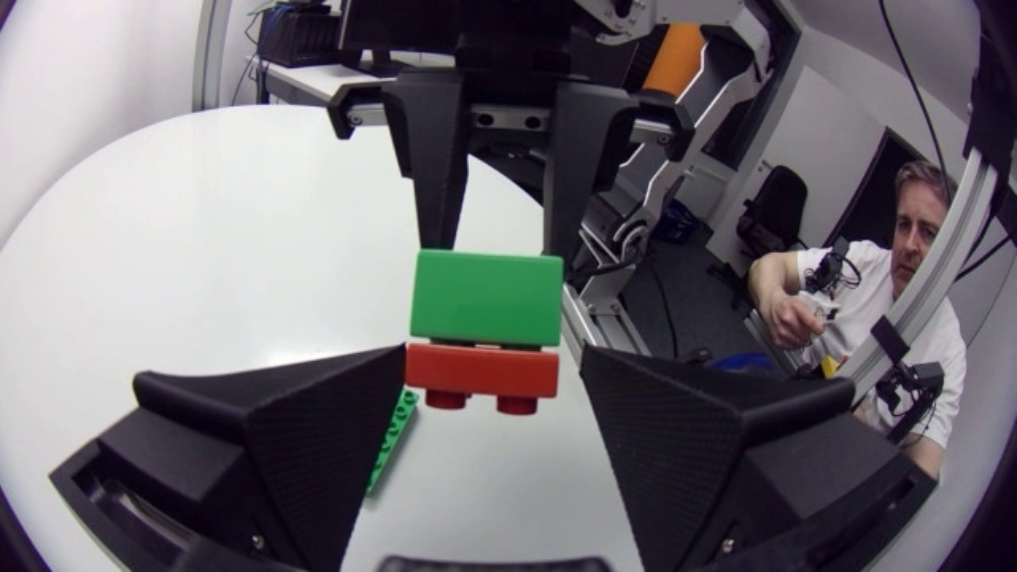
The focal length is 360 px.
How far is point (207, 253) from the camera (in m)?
0.315
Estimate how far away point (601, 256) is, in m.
0.394
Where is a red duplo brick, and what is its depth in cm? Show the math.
Position in the image: (482, 371)
Opposite edges: (405, 373), (556, 384)
Apparent span = sqrt((556 - 405)**2 + (384 - 373)**2) = 151 px
Real span ~ 3.2 cm
Distance = focal length * real span / apparent span = 360 * 3.2 / 151 = 7.6 cm
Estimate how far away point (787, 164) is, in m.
2.086
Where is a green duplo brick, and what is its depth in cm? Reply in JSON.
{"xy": [487, 297], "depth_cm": 7.5}
